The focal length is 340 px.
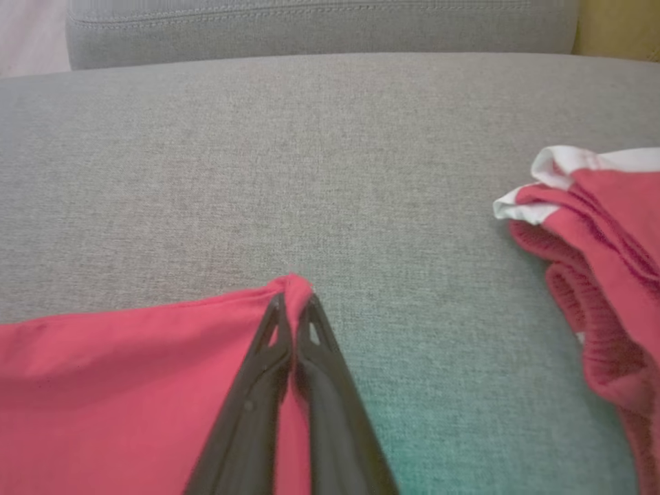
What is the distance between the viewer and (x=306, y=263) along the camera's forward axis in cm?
14.8

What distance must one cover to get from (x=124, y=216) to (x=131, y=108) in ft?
0.283

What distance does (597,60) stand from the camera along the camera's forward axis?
0.261 metres

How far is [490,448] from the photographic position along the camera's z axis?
0.120 metres

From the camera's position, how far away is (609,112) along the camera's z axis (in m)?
0.216

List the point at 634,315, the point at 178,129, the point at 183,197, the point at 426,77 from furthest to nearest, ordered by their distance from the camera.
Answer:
the point at 426,77 > the point at 178,129 > the point at 183,197 > the point at 634,315

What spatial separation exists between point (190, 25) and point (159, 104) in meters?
0.175

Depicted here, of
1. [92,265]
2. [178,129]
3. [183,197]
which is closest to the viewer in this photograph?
[92,265]

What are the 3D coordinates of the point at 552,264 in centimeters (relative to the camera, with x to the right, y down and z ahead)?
(8.7, 0.7, 14.2)

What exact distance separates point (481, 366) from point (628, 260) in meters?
0.057

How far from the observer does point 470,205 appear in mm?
168

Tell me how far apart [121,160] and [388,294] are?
0.509 feet

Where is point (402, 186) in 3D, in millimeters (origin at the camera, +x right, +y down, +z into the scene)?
(34, -29, 172)

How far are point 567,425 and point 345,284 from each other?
0.313ft

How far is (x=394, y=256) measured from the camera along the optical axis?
0.152m

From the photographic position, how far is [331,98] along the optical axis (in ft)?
0.678

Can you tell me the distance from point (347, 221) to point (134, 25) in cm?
32.8

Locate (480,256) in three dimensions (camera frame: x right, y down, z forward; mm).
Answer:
(64, 4, 155)

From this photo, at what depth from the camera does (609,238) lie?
11.9cm

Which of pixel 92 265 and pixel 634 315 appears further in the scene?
pixel 92 265

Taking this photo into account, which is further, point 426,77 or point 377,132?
point 426,77

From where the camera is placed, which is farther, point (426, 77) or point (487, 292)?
point (426, 77)

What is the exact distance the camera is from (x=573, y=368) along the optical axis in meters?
0.135
